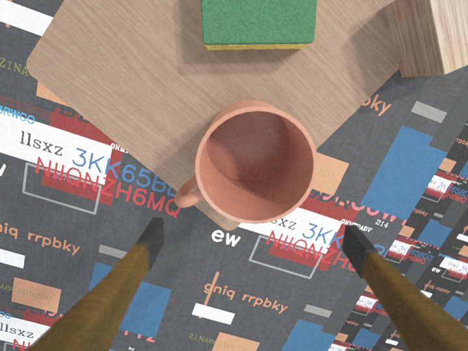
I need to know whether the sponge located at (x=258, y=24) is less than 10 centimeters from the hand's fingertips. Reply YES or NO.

NO

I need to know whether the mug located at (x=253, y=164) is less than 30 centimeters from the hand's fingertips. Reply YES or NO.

YES

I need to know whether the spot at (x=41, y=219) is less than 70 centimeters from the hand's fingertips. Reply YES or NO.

YES

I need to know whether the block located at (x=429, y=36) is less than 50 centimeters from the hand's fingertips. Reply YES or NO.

YES

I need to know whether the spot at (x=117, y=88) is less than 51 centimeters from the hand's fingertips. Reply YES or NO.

YES

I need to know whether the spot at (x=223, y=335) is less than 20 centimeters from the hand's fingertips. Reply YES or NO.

NO

